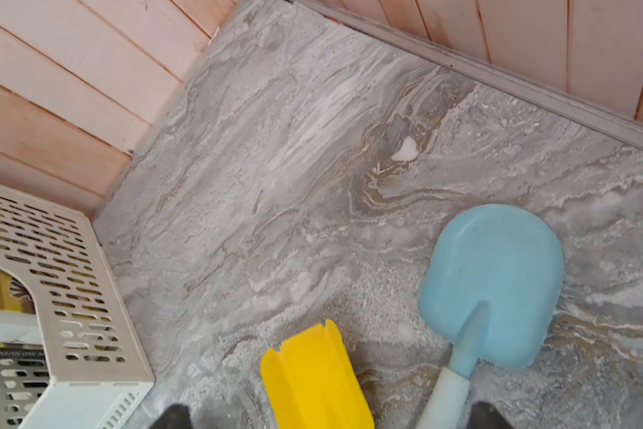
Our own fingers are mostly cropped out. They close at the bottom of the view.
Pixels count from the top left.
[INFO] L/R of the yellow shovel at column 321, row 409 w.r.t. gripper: Left
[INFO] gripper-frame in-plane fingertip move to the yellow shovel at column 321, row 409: Left 1.1 centimetres and down 15.5 centimetres
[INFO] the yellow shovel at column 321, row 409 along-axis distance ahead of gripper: 12.3 centimetres
